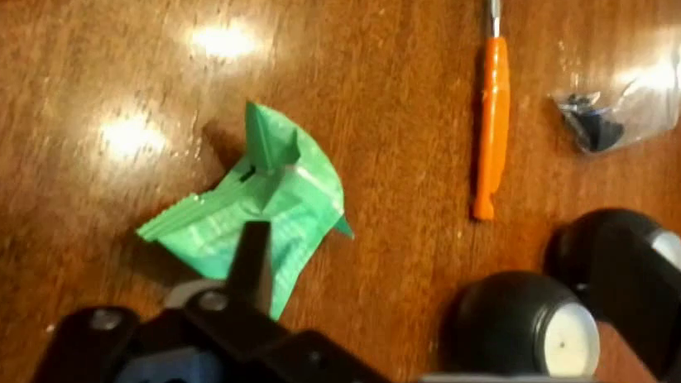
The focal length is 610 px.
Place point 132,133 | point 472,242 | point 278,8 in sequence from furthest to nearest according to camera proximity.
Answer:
point 472,242, point 278,8, point 132,133

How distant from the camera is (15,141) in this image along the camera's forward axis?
21.2cm

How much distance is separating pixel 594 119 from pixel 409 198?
0.14 metres

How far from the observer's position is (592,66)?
0.41 metres

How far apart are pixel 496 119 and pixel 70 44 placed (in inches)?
8.56

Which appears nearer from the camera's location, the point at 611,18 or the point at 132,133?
the point at 132,133

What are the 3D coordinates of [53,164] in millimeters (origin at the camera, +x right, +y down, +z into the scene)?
(-106, -10, 219)

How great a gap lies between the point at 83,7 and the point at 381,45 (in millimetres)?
144

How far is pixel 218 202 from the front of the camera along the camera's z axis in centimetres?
22.9

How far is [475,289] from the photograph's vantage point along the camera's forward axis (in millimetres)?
318

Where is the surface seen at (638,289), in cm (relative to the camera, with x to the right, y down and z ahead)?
(6.7, 2.2, 14.0)

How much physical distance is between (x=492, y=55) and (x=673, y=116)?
13.9 cm

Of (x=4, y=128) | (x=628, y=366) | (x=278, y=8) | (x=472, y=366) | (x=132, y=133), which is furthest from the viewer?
(x=628, y=366)

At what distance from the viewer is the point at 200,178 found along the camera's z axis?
0.25 meters

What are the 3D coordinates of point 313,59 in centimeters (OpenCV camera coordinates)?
(-1.3, -6.2, 28.6)

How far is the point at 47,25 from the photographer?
0.723ft

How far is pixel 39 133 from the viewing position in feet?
0.71

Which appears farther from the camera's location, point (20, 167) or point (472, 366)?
point (472, 366)

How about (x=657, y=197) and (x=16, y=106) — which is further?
(x=657, y=197)

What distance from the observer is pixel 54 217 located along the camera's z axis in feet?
0.72

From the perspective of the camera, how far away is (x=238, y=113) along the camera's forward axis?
26.2 centimetres

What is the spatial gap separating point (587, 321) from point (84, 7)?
264mm
